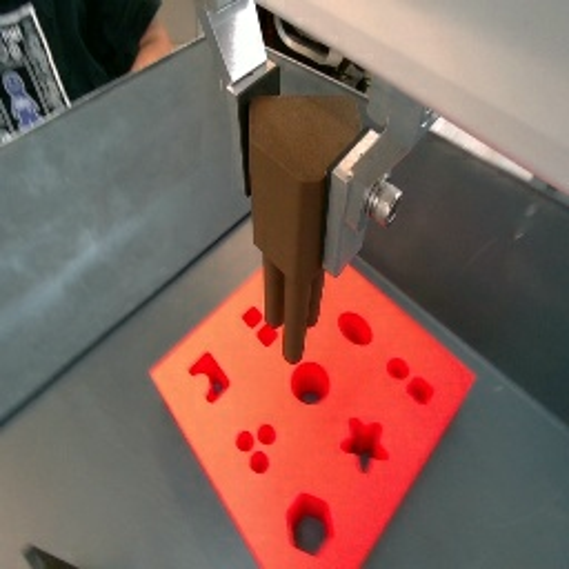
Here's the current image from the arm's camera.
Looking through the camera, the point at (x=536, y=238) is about 318 mm away.
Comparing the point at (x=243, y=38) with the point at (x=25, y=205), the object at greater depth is the point at (x=25, y=205).
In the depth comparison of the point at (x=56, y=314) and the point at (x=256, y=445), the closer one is the point at (x=256, y=445).
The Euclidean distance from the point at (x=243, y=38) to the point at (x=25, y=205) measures 413 mm.
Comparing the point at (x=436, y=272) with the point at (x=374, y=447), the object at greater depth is the point at (x=436, y=272).
